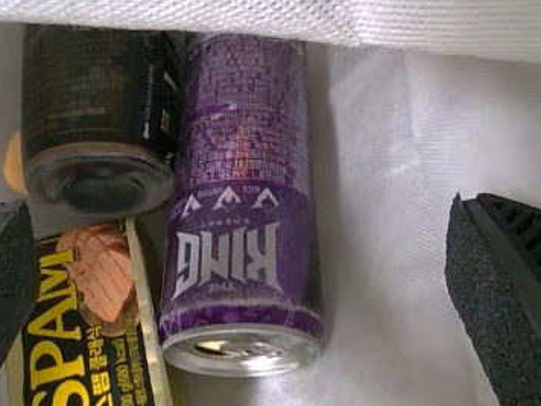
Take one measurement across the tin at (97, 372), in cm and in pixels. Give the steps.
Actual size ~ 5.0 cm
Edges: (6, 390), (161, 361)
Size in the image = sqrt((161 - 6)**2 + (390 - 361)**2) = 158 px
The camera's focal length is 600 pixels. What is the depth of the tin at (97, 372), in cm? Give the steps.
Distance from the camera = focal length * actual size / size in the image = 600 * 5.0 / 158 = 19.0 cm
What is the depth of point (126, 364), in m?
0.19
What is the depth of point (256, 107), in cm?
22.6
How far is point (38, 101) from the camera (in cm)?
23.0
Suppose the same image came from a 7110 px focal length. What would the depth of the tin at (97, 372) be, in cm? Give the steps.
Distance from the camera = focal length * actual size / size in the image = 7110 * 5.0 / 158 = 225.0 cm
